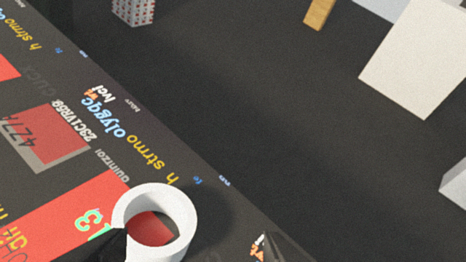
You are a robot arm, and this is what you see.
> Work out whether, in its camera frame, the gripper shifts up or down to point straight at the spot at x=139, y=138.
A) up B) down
A) up
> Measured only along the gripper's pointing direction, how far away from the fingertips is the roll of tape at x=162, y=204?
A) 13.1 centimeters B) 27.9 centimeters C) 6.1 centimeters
B) 27.9 centimeters
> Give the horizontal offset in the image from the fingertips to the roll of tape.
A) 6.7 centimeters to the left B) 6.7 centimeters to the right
A) 6.7 centimeters to the left
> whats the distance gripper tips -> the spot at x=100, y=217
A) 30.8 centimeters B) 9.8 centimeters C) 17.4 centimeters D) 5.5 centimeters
A) 30.8 centimeters
